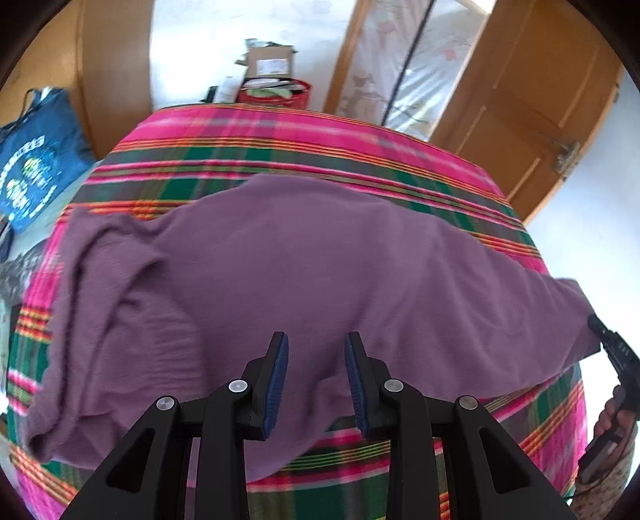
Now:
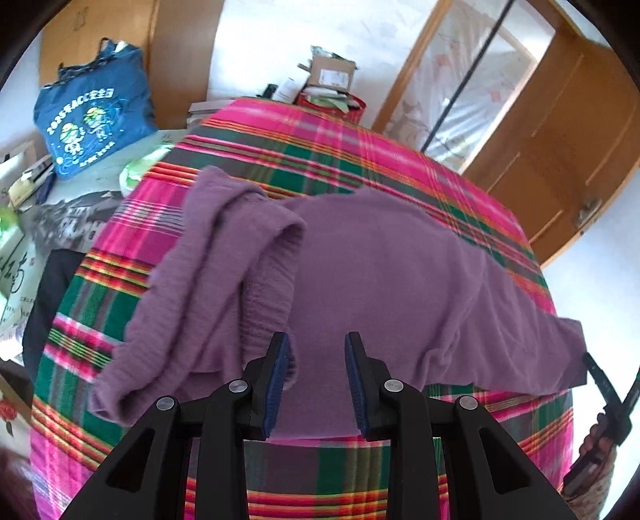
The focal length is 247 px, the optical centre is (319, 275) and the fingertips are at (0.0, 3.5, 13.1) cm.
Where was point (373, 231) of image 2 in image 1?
[266, 225]
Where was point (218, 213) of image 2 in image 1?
[77, 264]
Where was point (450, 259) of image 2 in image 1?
[374, 235]
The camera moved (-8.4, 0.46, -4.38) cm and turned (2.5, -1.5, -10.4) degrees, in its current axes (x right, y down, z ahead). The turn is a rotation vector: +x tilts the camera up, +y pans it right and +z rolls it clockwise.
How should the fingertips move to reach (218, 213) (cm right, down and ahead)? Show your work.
In image 1: (77, 264)
Lens distortion: too large to triangulate
Depth ≈ 13.6 cm
Right of the camera ≈ -6.0 cm
Down from the camera ≈ -3.7 cm
Offset = (right, down, depth) − fingertips = (-6.0, -3.7, 13.6) − (0.0, 3.5, 13.1) = (-6.0, -7.2, 0.5) cm
Is that point where the fingertips would close? no
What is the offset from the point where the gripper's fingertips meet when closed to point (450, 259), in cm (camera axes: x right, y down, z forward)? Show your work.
In image 1: (374, 235)
Lens distortion: too large to triangulate
Depth ≈ 22.7 cm
Right of the camera ≈ 13.4 cm
Down from the camera ≈ -1.6 cm
Offset = (right, down, depth) − fingertips = (13.4, -1.6, 22.7) − (0.0, 3.5, 13.1) = (13.4, -5.1, 9.6) cm
Is that point where the fingertips would close? no
